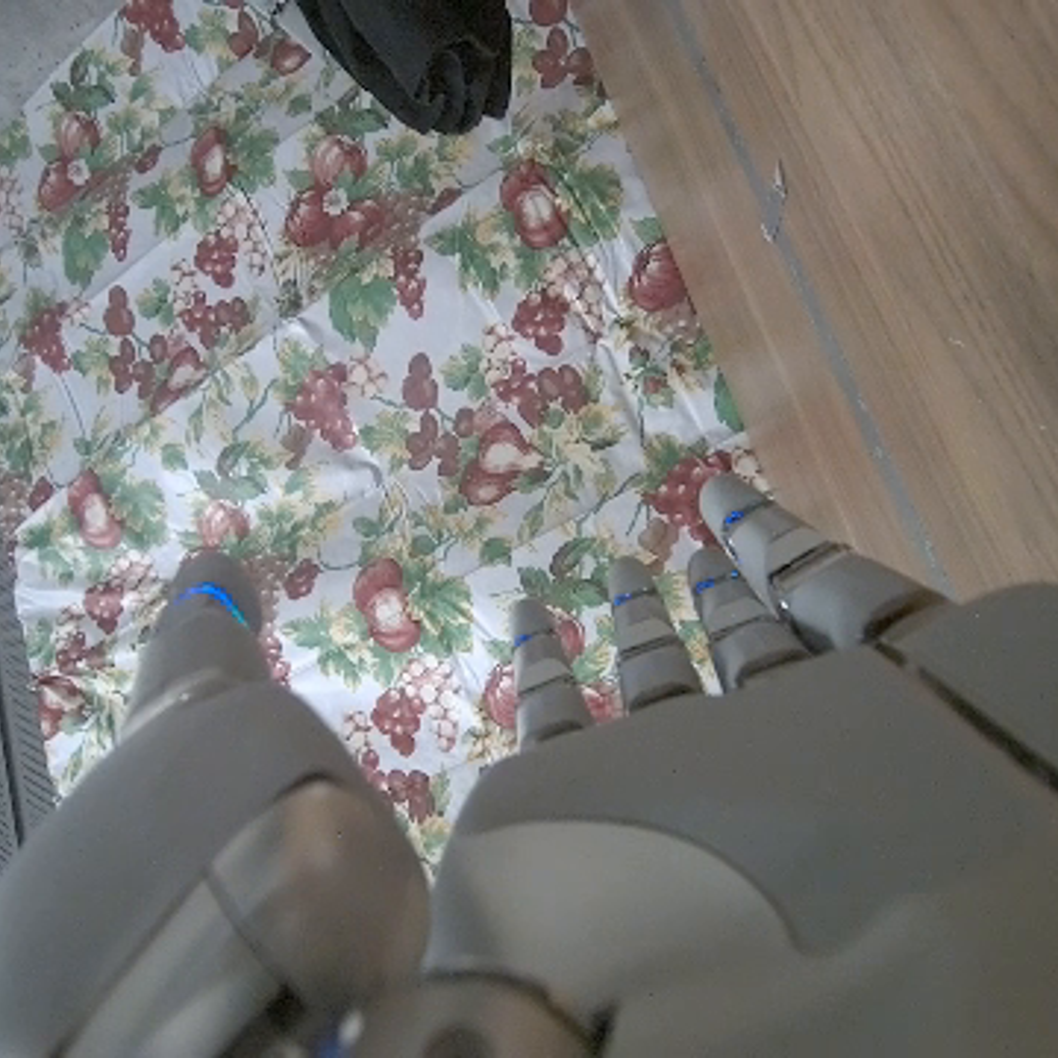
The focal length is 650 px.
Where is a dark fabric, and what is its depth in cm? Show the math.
Location: (421, 48)
Edge pixels: (342, 66), (509, 66)
Size in the image = 509 - 342 = 167 px
Actual size ~ 9.2 cm
Depth = focal length * actual size / size in the image = 650 * 9.2 / 167 = 35.8 cm
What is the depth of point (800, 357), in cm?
38.3
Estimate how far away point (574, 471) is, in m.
0.641
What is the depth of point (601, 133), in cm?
66.8
